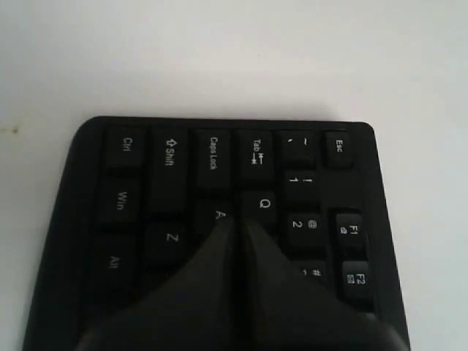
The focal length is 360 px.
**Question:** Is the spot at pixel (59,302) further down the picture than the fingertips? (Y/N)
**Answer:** Y

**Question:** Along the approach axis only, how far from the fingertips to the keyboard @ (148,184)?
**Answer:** 1.5 in

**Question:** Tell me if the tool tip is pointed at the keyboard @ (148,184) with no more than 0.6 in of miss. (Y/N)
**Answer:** N

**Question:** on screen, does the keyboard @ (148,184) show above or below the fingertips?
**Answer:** above

